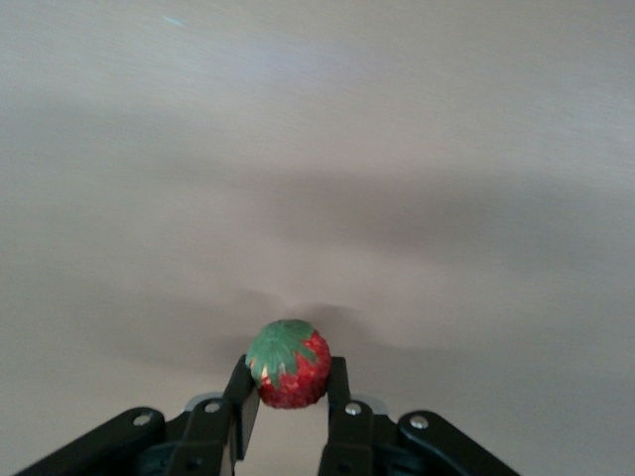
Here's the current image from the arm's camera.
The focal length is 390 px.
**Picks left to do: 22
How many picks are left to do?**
22 picks

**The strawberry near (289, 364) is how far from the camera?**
About 13.5 cm.

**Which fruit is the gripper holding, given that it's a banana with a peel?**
It's a strawberry, not a banana.

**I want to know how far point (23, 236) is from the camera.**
About 17.5 cm.

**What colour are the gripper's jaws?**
The gripper's jaws are black.

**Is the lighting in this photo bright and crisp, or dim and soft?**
The lighting is rather dim and soft, with blurry shadows on the pale surface.

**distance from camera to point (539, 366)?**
About 17.3 cm.

